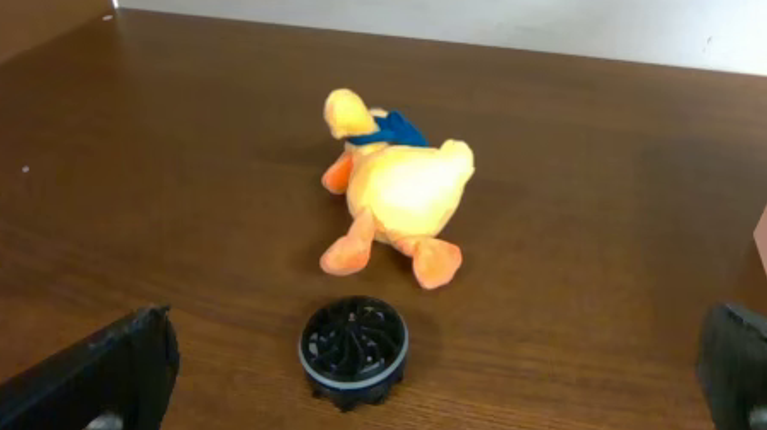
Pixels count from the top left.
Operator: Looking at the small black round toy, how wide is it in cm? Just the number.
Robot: 4.9
